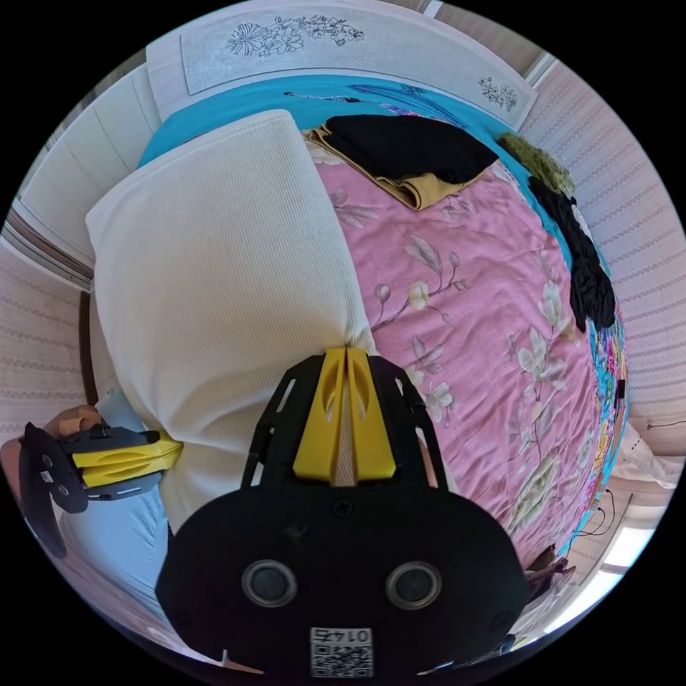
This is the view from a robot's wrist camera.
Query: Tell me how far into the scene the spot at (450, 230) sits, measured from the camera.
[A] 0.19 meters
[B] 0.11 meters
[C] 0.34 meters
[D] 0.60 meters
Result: A
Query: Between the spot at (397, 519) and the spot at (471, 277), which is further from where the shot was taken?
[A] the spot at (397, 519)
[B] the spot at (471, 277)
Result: B
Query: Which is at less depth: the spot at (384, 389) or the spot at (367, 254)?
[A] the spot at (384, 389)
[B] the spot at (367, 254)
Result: A
